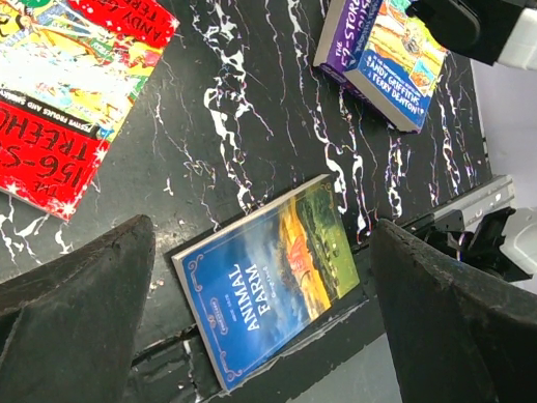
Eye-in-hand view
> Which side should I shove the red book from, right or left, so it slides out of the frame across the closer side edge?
Right
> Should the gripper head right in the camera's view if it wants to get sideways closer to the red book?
No
